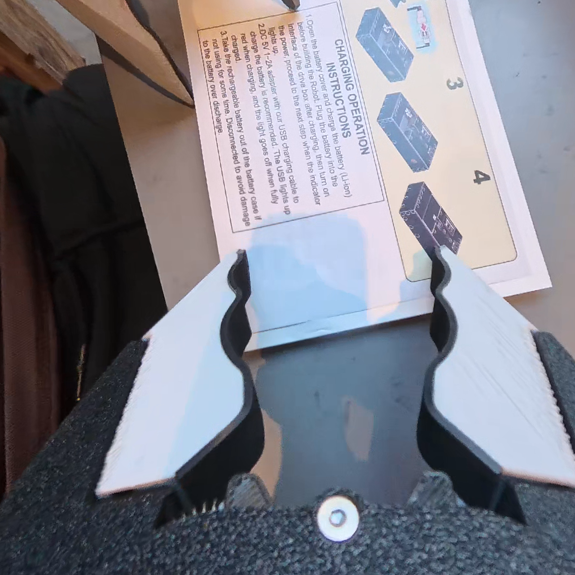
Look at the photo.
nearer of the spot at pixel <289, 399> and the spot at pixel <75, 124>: spot at pixel <289, 399>
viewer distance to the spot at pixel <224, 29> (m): 0.178
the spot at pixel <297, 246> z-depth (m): 0.158
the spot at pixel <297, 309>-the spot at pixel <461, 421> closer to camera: spot at pixel <461, 421>
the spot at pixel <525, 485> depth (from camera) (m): 0.055
